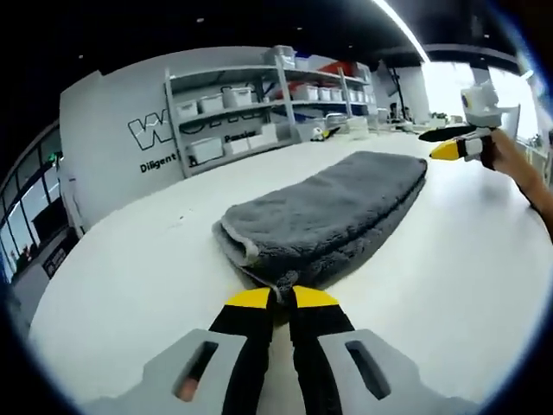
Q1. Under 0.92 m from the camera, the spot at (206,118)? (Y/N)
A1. N

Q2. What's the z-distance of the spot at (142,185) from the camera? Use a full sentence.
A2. The distance from the camera to the spot at (142,185) is 1.91 m.

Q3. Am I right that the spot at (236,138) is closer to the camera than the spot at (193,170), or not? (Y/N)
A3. N

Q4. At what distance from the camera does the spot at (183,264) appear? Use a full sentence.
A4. Seen from the camera, the spot at (183,264) lies at a depth of 0.18 m.

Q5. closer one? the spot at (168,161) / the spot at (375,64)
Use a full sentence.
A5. Of the spot at (168,161) and the spot at (375,64), the shallower in depth is the spot at (168,161).

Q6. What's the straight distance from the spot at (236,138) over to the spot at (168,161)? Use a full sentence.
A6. The straight-line distance between the spot at (236,138) and the spot at (168,161) is 1.07 m.

